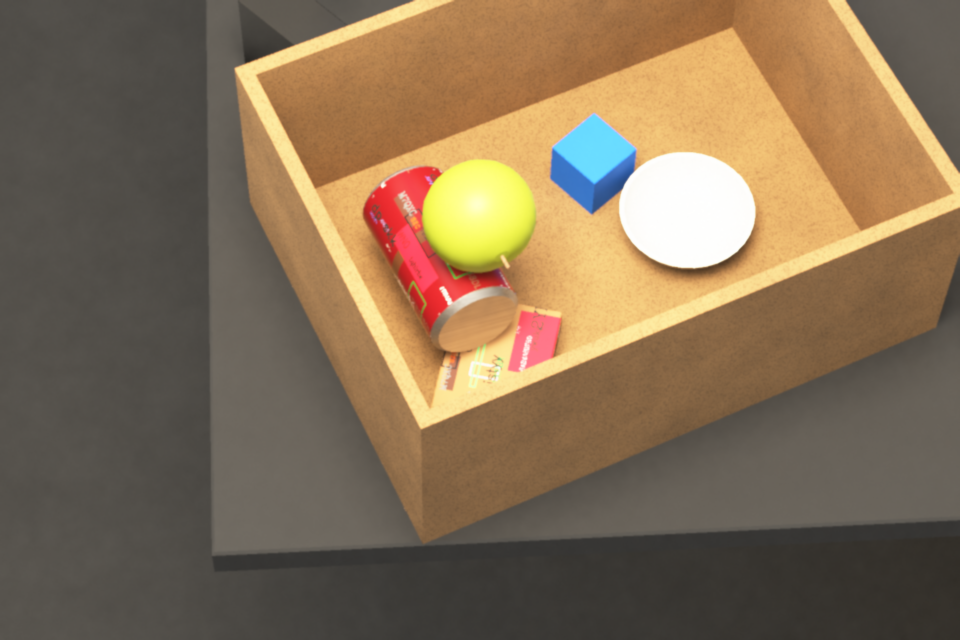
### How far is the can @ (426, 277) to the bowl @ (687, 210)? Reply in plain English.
roughly 0.8 feet

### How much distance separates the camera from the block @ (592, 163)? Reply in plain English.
Looks like 6.4 feet.

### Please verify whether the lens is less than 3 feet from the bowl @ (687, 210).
No.

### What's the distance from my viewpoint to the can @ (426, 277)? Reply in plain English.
Its depth is about 6.1 feet.

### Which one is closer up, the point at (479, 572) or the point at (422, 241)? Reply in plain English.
Pretty sure it's the point at (422, 241).

